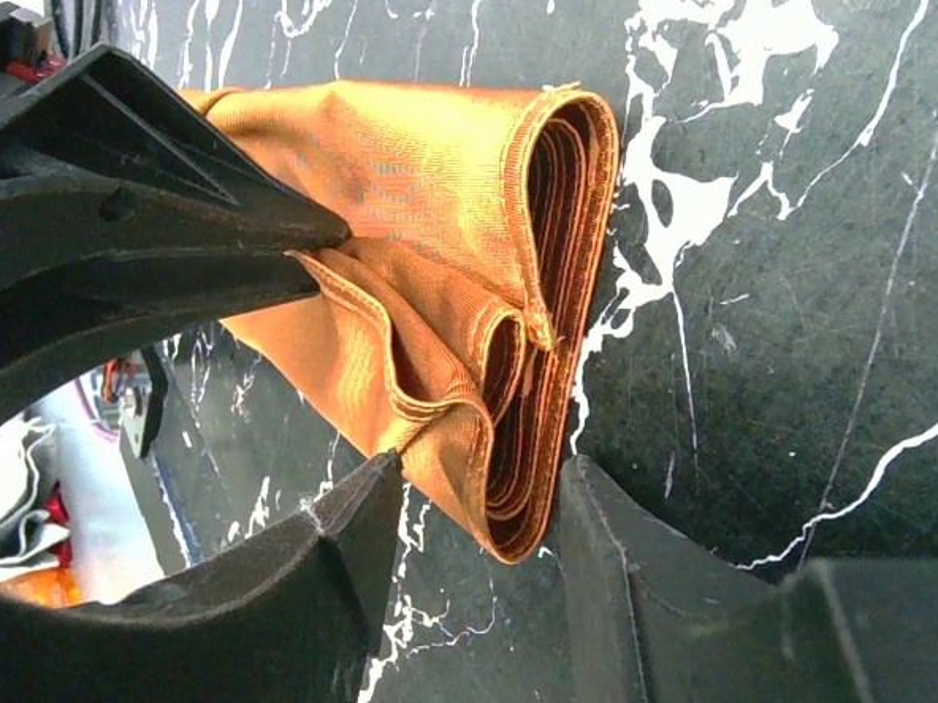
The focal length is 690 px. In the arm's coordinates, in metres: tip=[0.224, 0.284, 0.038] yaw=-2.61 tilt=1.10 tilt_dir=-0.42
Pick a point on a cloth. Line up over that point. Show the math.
Cloth: at (466, 174)
Where the gripper would land: (539, 457)
Error right in the picture ≈ -0.003 m
Error up in the picture ≈ 0.063 m
Picture right, in the arm's axes = (cos(yaw), sin(yaw)) = (cos(-2.61), sin(-2.61)) = (-0.862, -0.507)
Picture up, in the arm's axes = (-sin(yaw), cos(yaw)) = (0.507, -0.862)
Move = error right · picture right + error up · picture up = -0.003 · (-0.862, -0.507) + 0.063 · (0.507, -0.862) = (0.035, -0.053) m
New position = tip + move = (0.224, 0.284) + (0.035, -0.053) = (0.259, 0.231) m
Length of the move = √(0.035² + (-0.053)²) = 0.064 m
Lined up to begin with (within 0.02 m)? 0.064 ≥ 0.02, so no
